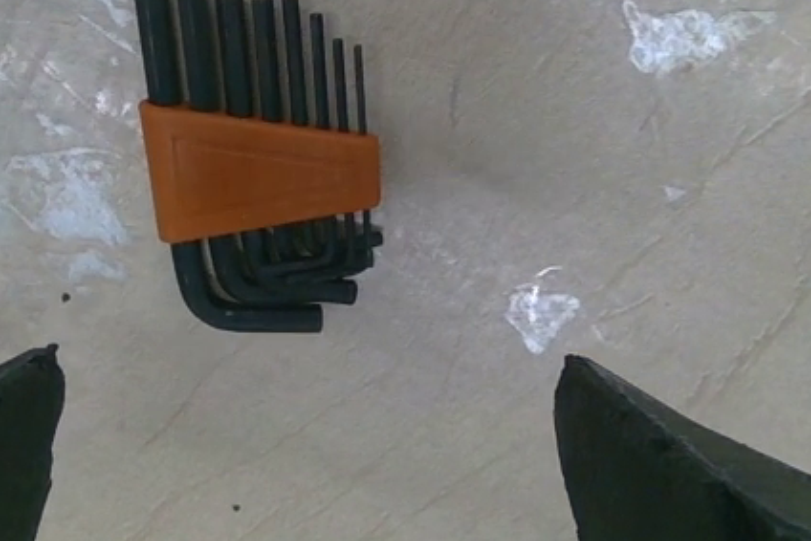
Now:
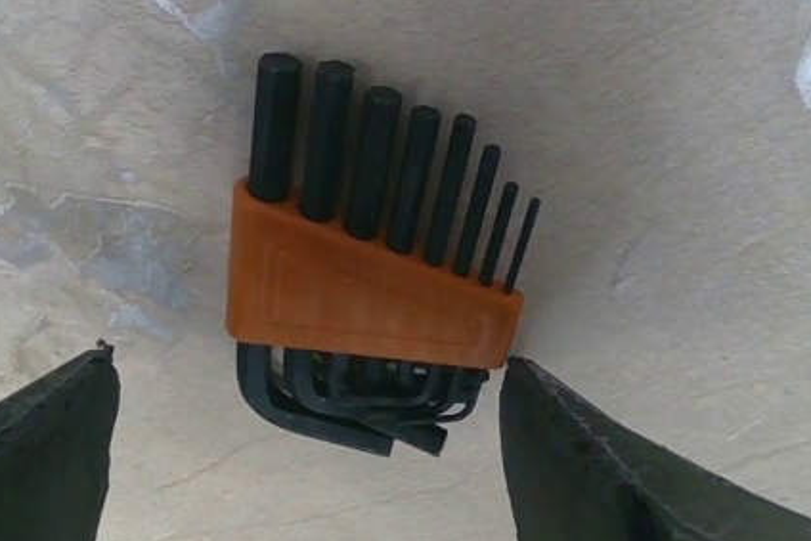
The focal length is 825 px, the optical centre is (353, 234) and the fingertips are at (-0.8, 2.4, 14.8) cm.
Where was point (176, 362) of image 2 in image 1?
[131, 300]
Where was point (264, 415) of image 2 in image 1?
[208, 321]
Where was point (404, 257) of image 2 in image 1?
[277, 124]
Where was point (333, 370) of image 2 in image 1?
[251, 252]
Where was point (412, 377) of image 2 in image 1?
[314, 239]
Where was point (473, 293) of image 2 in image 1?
[336, 141]
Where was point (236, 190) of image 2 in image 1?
[141, 106]
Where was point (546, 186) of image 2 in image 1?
[375, 51]
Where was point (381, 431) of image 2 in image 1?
[305, 302]
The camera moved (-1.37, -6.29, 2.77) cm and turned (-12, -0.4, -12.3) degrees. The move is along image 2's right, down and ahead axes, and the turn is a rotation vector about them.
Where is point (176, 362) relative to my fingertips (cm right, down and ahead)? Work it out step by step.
Match in image 1: (131, 300)
Lens distortion: small
Without the rotation = (131, 300) rotated by (12, 0.4, 12.3) degrees = (144, 79)
Parallax in y = 79 - 362 = -283 px
Pixels from centre = 79 - 234 = -155 px
Depth = (focal length * move down - pixels from centre * move ahead) / parallax = (825 * (-6.29) - (-155) * 2.77) / (-283) = (-5189.25 - (-429.35)) / (-283) = -4759.9 / (-283) = 16.8 cm
Right of the camera = (x - centre x) * depth / focal length = (176 - 353) * 16.8 / 825 = -3.6 cm
Down from the camera = (y - centre y) * depth / focal length = (362 - 234) * 16.8 / 825 = 2.6 cm
Offset = (right, down, depth) - fingertips = (-3.6, 2.6, 16.8) - (-0.8, 2.4, 14.8) = (-2.8, 0.2, 2.0) cm
Would the fingertips close on that exact spot? maybe
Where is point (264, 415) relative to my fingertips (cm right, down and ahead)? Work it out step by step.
Match in image 1: (208, 321)
Lens distortion: small
Without the rotation = (208, 321) rotated by (12, 0.4, 12.3) degrees = (217, 116)
Parallax in y = 116 - 415 = -299 px
Pixels from centre = 116 - 234 = -118 px
Depth = (focal length * move down - pixels from centre * move ahead) / parallax = (825 * (-6.29) - (-118) * 2.77) / (-299) = (-5189.25 - (-326.86)) / (-299) = -4862.39 / (-299) = 16.3 cm
Right of the camera = (x - centre x) * depth / focal length = (264 - 353) * 16.3 / 825 = -1.8 cm
Down from the camera = (y - centre y) * depth / focal length = (415 - 234) * 16.3 / 825 = 3.6 cm
Offset = (right, down, depth) - fingertips = (-1.8, 3.6, 16.3) - (-0.8, 2.4, 14.8) = (-1.0, 1.2, 1.5) cm
Would the fingertips close on that exact spot? no
